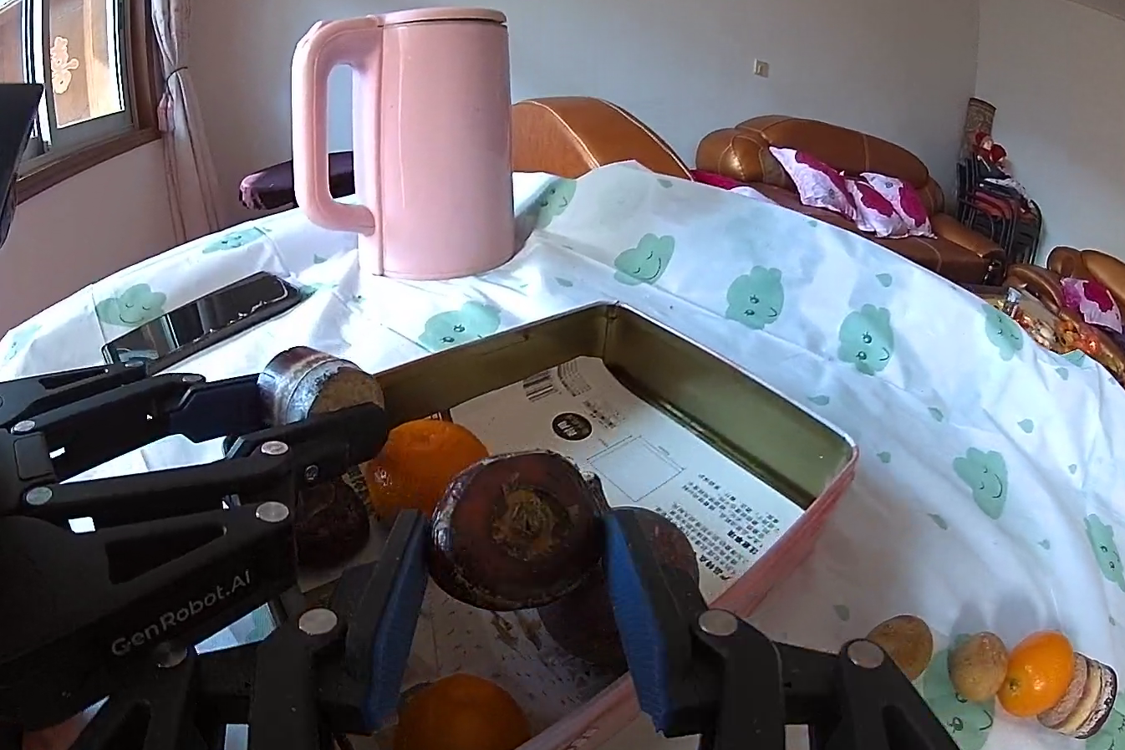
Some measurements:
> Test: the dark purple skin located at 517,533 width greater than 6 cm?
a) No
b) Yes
a)
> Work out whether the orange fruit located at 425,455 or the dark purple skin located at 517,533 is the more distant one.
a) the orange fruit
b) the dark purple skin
a)
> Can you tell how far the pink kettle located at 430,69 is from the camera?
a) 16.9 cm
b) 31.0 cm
b)
